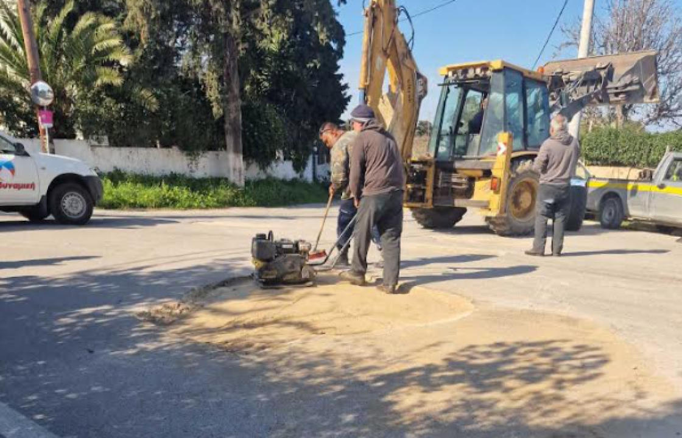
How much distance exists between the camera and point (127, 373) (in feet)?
12.3

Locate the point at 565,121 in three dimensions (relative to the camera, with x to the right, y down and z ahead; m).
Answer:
(3.36, -1.46, 8.37)

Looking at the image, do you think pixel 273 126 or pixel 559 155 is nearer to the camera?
pixel 559 155

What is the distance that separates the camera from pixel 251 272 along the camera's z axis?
6.71 metres

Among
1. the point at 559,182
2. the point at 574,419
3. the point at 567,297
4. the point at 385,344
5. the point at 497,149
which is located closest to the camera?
the point at 574,419

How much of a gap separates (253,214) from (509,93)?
838 cm

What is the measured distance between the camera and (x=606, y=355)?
411 centimetres

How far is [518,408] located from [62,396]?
108 inches

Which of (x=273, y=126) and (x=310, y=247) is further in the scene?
(x=273, y=126)

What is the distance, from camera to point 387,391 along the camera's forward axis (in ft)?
11.4

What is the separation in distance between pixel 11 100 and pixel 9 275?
13044 mm

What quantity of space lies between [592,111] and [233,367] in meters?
30.1

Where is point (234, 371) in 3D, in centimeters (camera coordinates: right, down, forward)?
(-72, 103, 376)

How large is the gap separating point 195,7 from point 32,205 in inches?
370

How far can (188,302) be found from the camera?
17.5 ft

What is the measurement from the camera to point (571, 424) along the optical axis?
305cm

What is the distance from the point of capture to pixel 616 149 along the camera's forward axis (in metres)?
25.0

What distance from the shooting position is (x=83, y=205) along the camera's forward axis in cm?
1078

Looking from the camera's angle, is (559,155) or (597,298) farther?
(559,155)

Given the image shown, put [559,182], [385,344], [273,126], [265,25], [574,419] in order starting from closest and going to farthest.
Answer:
[574,419] → [385,344] → [559,182] → [265,25] → [273,126]

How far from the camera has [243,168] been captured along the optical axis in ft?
70.8

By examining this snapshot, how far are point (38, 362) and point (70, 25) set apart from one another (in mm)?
18388

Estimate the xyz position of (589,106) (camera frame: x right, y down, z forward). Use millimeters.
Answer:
(5803, -2621, 13031)
